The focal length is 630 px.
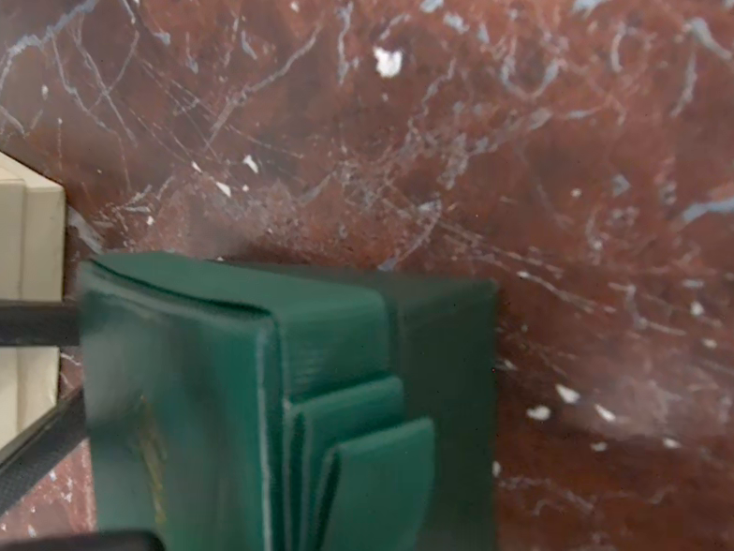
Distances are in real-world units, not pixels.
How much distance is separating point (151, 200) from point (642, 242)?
0.414ft

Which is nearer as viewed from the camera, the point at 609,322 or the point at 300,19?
the point at 609,322

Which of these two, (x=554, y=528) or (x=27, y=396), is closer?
(x=554, y=528)

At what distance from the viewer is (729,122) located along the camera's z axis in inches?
3.55

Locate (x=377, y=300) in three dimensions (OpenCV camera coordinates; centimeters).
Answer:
(0.1, 0.3, 8.2)

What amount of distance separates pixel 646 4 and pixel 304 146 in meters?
0.069

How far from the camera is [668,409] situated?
0.324ft

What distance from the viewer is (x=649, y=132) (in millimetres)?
96

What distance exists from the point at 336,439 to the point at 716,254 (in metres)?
0.059

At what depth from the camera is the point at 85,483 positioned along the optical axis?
214mm

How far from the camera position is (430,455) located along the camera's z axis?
0.081m

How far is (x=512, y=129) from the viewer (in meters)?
0.108

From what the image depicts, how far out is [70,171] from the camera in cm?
19.7

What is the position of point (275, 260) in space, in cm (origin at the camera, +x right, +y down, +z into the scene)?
(-2.2, -0.3, 14.5)

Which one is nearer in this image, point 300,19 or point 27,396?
point 300,19

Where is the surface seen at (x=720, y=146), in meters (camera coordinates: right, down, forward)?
(0.048, -0.016, 0.091)

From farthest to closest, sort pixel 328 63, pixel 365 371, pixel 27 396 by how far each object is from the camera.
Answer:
pixel 27 396 > pixel 328 63 > pixel 365 371

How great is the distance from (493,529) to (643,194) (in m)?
0.061

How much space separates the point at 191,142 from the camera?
0.159 m

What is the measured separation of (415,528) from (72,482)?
18.2 cm

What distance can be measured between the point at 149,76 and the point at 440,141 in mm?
92

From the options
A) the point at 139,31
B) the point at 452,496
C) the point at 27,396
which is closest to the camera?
the point at 452,496

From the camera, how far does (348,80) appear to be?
0.127 meters
